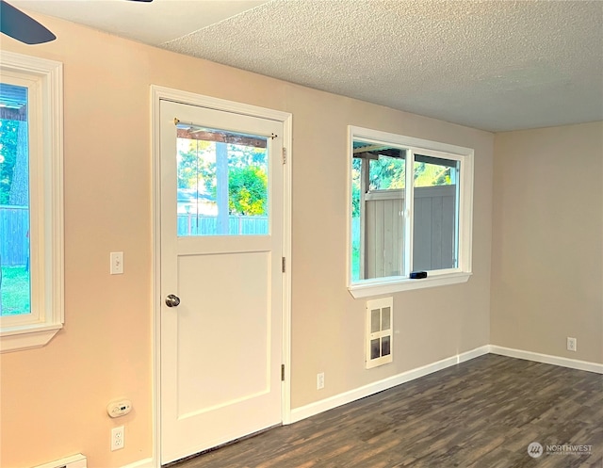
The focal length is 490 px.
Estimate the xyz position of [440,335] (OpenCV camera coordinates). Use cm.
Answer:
(130, 95, 453)

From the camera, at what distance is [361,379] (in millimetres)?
3779

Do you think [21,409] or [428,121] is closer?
[21,409]

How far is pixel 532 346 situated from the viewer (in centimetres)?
487

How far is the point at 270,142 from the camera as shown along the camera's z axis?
10.2ft

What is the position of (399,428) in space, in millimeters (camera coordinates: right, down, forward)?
(645, 1290, 3213)

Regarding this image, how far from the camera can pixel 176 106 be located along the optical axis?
2.65 meters

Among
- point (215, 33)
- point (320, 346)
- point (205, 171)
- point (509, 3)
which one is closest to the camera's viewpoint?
point (509, 3)

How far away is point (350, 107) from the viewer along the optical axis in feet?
11.8

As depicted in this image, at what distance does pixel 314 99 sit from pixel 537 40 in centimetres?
144

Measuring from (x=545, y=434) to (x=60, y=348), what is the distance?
2920mm

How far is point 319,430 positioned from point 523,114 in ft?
9.98

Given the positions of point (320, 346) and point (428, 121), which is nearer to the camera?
point (320, 346)

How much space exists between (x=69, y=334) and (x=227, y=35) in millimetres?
1625

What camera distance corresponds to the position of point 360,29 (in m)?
2.27

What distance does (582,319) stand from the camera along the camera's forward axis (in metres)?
4.56

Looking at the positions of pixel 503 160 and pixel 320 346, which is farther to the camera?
pixel 503 160

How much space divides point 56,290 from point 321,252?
1.76 meters

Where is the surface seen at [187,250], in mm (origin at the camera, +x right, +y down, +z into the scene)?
(-639, 95, 2734)

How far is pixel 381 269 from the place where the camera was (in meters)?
4.13

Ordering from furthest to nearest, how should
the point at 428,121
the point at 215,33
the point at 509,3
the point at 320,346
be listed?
1. the point at 428,121
2. the point at 320,346
3. the point at 215,33
4. the point at 509,3

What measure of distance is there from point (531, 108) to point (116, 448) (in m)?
3.77

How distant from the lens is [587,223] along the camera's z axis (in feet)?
14.8
